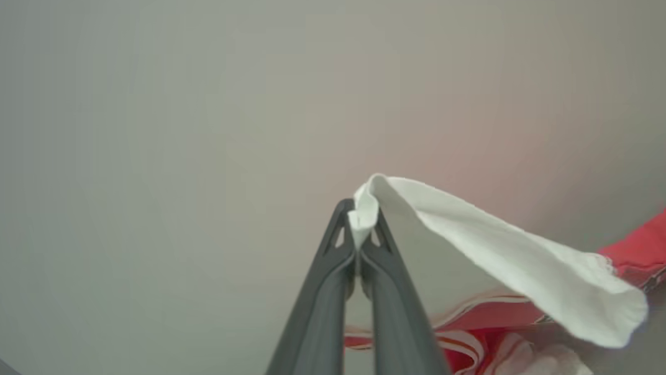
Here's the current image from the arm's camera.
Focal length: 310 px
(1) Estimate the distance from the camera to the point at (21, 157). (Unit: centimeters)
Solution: ~32.1 centimeters
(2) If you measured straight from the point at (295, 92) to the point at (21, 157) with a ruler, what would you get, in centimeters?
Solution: ~30.3 centimeters
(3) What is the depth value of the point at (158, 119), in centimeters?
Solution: ~31.9 centimeters
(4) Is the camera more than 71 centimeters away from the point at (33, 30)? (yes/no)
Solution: no
